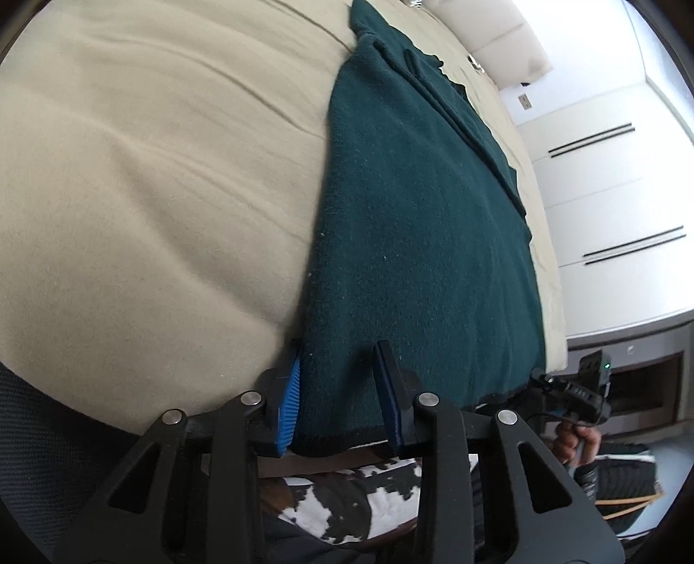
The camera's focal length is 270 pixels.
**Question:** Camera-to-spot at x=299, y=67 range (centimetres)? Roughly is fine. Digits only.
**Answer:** 14

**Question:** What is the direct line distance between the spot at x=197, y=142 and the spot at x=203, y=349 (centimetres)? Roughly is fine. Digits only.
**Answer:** 9

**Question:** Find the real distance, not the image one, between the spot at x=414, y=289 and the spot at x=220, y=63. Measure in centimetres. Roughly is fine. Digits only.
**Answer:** 18

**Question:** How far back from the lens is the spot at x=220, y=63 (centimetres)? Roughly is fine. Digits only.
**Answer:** 10

